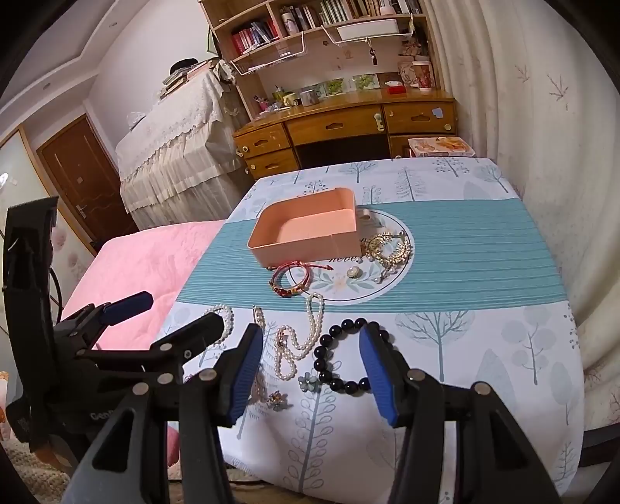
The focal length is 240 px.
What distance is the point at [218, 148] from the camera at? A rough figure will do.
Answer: 1.23 metres
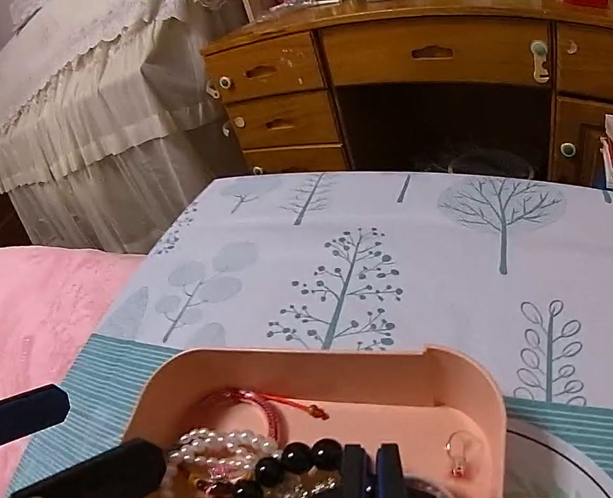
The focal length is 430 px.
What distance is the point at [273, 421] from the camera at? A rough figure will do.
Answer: 0.21 metres
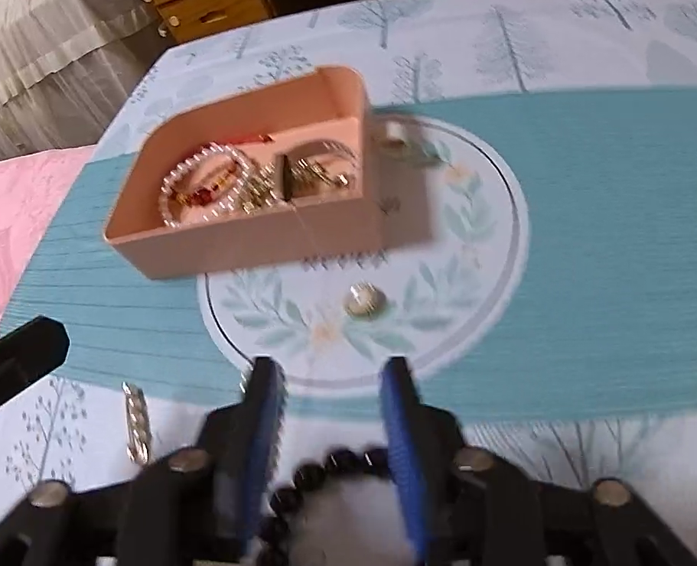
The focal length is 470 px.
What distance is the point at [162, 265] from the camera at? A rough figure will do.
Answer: 0.29 metres
